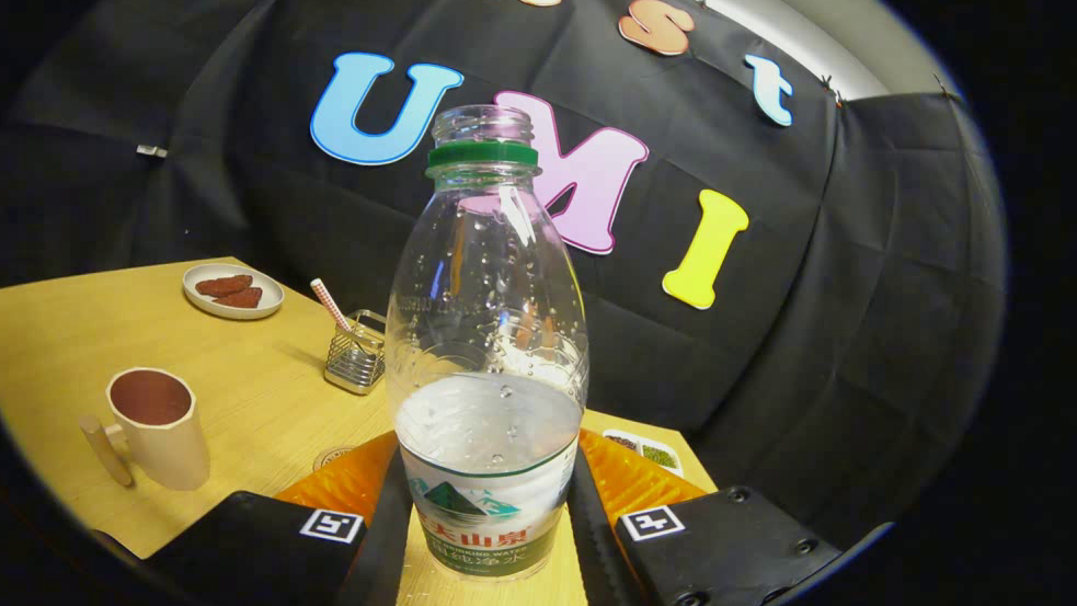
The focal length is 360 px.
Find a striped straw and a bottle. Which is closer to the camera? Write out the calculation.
Striped straw: at (319, 287), depth ≈ 38.7 cm
Bottle: at (484, 323), depth ≈ 9.1 cm
Depths: 9.1 < 38.7
Closer: bottle
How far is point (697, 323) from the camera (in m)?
0.711
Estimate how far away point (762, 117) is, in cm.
62.6
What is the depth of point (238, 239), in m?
0.746
